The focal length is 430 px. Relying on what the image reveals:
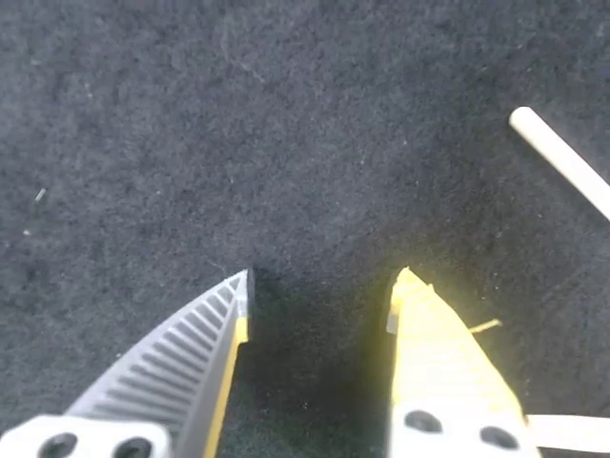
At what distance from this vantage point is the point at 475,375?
84mm

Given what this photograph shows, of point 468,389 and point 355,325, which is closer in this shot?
point 468,389

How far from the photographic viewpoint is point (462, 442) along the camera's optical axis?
0.068 meters

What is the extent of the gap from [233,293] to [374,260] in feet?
0.142

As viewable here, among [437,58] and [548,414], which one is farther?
[548,414]

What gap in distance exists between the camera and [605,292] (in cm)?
13.4

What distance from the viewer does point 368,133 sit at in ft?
0.398

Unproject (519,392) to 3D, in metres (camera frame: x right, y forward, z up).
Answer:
(0.071, 0.138, -0.053)

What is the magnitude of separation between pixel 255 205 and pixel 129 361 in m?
0.053

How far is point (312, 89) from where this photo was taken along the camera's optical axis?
118 mm

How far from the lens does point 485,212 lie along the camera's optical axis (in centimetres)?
12.8

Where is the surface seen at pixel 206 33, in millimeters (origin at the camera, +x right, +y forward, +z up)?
(-23, 114, 49)

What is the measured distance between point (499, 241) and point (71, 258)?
12.5cm

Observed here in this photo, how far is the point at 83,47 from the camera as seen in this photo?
113 millimetres

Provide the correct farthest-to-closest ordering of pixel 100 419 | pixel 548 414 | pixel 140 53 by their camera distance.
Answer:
pixel 548 414 > pixel 140 53 > pixel 100 419

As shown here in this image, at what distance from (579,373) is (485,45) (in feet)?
0.345

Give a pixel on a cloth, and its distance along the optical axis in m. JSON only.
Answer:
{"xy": [238, 114], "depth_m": 0.118}

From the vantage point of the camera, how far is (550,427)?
0.140 m
